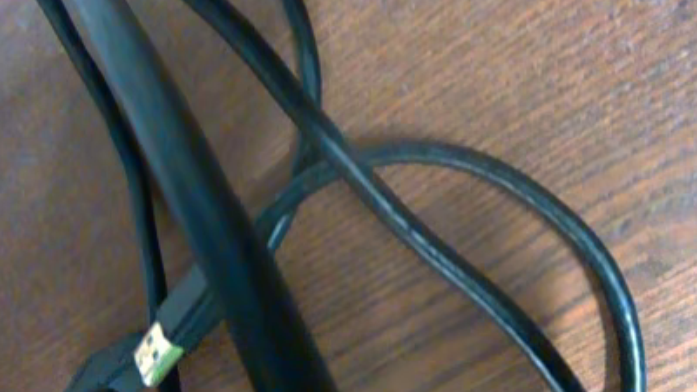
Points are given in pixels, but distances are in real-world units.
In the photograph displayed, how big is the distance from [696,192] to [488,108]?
0.05 metres

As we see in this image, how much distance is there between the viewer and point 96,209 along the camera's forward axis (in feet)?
0.63

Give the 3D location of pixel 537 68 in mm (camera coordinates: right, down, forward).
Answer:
(47, -31, 136)

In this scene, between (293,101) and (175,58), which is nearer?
(293,101)

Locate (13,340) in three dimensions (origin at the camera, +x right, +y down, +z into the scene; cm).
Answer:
(-11.4, 5.0, 20.4)

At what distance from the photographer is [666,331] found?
122 mm

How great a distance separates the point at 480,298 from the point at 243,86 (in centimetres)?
9.1

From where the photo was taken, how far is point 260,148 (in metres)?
0.17

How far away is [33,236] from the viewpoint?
20.2 centimetres

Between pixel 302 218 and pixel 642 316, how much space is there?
0.09 metres

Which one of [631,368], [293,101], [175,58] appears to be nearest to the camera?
[631,368]

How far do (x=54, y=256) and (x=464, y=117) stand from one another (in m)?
0.14

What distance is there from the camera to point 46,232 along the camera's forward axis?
199mm

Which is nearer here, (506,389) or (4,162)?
(506,389)

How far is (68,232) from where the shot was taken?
0.20m

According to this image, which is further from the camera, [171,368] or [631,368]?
[171,368]

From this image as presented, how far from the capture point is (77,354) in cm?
19.2

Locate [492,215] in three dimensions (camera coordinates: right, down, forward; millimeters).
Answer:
(36, 5, 139)

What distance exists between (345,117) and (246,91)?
0.03 meters

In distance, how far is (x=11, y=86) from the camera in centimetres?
20.8

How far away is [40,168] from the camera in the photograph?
0.20 metres

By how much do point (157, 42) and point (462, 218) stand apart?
4.33 inches

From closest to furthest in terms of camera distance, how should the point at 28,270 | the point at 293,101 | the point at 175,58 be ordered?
the point at 293,101
the point at 175,58
the point at 28,270
